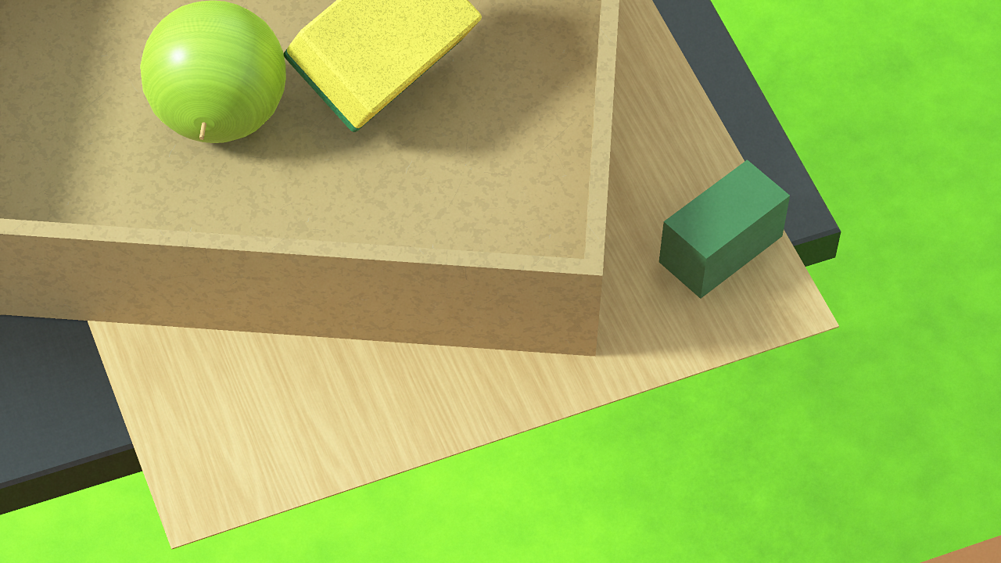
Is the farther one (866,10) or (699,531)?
(866,10)

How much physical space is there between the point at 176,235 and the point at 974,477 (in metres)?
1.28

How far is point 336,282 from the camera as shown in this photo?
129.9cm

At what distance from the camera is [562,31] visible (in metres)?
1.47

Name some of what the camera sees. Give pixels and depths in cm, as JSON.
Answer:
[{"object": "block", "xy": [723, 228], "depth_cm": 134.1}]

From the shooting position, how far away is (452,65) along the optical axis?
4.753 feet

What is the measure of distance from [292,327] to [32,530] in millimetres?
1075

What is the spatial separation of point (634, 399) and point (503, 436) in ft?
3.72

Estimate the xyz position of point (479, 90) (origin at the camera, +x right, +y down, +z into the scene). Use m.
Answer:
(-0.012, -0.110, 1.438)

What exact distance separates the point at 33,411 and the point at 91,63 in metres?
0.23

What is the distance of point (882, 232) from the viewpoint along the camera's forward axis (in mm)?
2555

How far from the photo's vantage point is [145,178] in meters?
1.40

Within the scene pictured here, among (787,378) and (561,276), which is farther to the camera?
(787,378)

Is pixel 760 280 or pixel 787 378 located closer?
pixel 760 280

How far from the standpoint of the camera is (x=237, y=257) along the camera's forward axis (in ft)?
4.22

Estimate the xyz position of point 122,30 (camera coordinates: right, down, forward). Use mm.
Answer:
(-221, -147, 1460)

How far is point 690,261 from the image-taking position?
1.35m

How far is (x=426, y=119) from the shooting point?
1425mm
